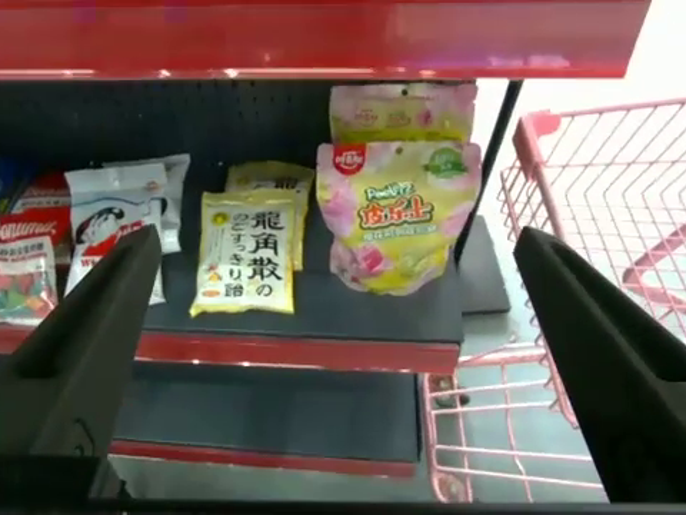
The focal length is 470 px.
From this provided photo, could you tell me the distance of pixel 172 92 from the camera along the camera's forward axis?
618 mm

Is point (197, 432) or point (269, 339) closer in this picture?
point (269, 339)

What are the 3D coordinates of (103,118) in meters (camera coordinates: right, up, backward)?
(-0.349, 0.204, -0.651)

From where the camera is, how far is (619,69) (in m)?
0.244

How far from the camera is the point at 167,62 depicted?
237 mm

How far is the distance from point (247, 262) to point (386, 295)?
0.600ft

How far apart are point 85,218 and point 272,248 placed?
26.2cm

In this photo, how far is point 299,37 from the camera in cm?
23.4

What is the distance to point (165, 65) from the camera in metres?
0.238

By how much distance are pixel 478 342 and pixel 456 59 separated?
97.5cm

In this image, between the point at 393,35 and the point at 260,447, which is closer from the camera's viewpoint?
the point at 393,35

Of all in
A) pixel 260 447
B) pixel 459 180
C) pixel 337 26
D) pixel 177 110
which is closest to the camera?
pixel 337 26

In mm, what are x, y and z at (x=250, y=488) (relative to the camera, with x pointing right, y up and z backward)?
(-186, -462, -921)

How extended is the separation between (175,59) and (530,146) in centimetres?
35.3

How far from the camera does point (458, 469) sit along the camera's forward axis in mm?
861

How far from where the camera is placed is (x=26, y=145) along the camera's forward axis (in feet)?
2.268

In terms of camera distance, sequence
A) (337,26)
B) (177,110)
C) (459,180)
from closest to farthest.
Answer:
(337,26), (459,180), (177,110)

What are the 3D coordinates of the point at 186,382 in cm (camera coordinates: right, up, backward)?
(-32.0, -25.5, -92.7)

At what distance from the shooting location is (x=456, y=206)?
0.509m

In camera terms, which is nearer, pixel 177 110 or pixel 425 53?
pixel 425 53

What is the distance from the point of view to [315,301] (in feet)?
1.958

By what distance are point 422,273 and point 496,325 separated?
2.097 ft

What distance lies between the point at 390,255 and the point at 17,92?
1.845 feet
